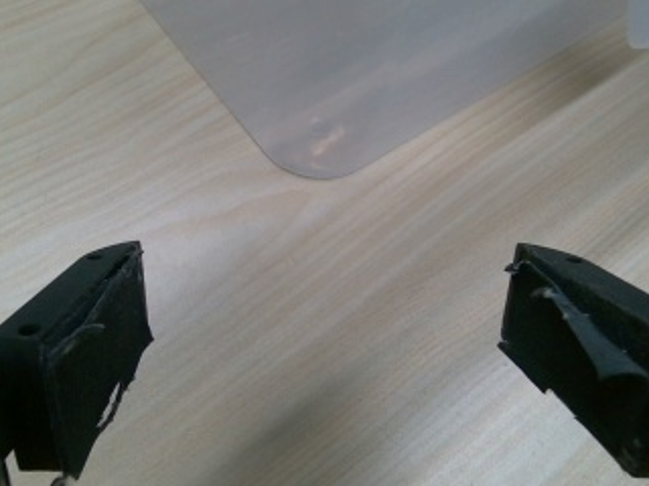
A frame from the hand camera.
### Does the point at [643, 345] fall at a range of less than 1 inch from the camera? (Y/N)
N

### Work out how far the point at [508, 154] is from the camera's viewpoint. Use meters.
0.206 meters

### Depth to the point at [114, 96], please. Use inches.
7.7 inches

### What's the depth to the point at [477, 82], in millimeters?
224 millimeters

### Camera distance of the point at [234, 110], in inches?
7.9 inches

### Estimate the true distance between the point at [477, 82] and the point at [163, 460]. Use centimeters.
21.5 centimeters

